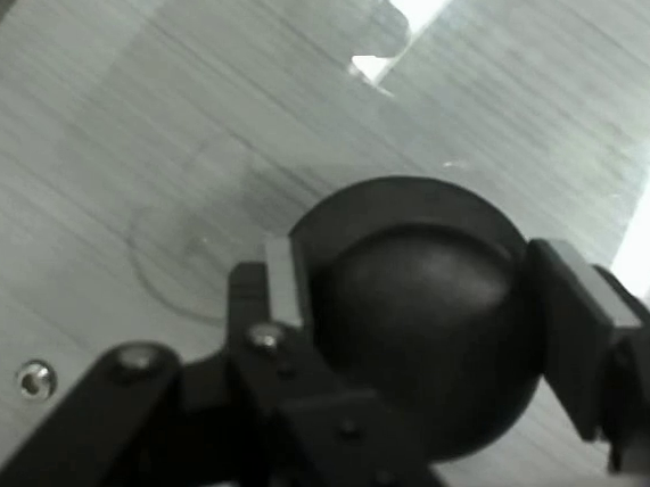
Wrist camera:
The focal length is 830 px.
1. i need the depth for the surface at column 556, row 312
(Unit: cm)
16.0
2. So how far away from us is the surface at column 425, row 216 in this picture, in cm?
16.2
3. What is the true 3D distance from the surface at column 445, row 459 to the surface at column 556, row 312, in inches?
1.4
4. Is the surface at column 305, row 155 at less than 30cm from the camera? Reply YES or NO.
YES
